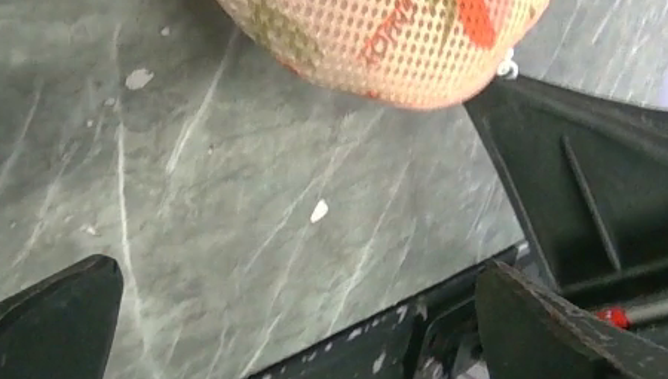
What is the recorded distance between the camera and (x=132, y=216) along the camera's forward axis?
196mm

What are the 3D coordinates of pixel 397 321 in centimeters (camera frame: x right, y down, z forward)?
(3.5, 7.3, 35.5)

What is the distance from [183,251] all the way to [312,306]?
0.09 meters

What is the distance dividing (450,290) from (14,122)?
288 mm

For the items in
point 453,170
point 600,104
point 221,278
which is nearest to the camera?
point 600,104

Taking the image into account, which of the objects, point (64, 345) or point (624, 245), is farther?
point (624, 245)

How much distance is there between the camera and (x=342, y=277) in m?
0.30

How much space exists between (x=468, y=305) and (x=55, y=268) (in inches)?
10.77

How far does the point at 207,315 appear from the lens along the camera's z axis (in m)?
0.24

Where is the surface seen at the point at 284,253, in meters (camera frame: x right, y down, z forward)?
(-0.020, 0.026, 0.259)

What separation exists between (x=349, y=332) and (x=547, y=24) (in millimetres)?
197

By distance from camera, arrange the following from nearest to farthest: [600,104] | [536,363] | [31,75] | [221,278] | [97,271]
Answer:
[536,363] < [97,271] < [31,75] < [600,104] < [221,278]

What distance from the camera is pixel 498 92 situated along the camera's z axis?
0.683 feet

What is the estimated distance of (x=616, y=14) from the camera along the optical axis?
0.42 m

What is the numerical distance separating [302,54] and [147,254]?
8.9cm

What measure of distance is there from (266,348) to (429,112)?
13.0cm

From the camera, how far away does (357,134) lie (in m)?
0.26

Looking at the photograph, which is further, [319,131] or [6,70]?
[319,131]

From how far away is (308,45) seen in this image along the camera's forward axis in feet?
0.52

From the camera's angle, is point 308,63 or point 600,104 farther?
point 600,104

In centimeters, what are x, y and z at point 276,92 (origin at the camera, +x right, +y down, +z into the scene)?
(-2.0, -3.3, 22.2)

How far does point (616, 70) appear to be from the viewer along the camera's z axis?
0.46m

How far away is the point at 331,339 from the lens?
0.32 metres
